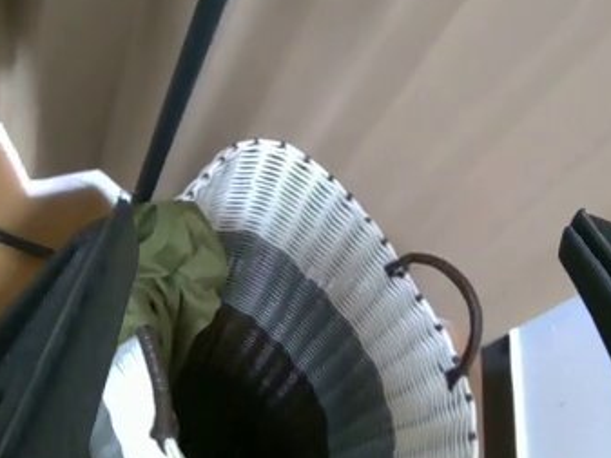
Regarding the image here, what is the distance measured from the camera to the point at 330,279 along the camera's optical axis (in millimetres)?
721

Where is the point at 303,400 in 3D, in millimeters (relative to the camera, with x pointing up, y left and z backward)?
(-262, 2, -879)

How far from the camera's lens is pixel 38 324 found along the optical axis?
0.116m

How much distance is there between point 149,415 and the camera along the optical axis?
1.540 feet

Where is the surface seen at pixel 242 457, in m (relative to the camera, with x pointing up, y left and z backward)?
(-0.344, 0.094, -0.865)

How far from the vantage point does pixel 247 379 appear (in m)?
0.904

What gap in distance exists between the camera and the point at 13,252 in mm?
940

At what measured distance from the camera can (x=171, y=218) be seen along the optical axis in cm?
52.8

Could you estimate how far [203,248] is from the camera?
537mm

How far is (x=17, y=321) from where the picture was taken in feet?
0.382

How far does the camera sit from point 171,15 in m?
0.797

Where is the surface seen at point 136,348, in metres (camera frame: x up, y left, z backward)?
(-0.097, 0.136, -0.470)
